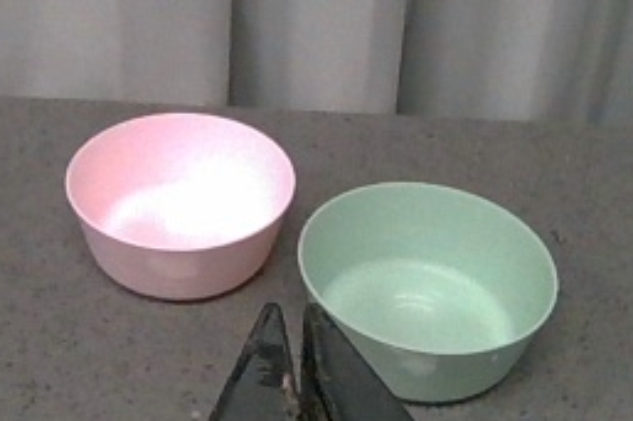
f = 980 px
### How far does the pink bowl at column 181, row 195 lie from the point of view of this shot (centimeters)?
It's roughly 56.6 centimetres from the lens.

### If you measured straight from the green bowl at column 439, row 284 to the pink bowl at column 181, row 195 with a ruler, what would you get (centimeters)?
Best guess: 15.3 centimetres.

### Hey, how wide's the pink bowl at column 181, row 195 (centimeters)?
It measures about 11.3 centimetres.

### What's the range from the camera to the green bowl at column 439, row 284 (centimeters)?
Estimated at 50.1 centimetres.

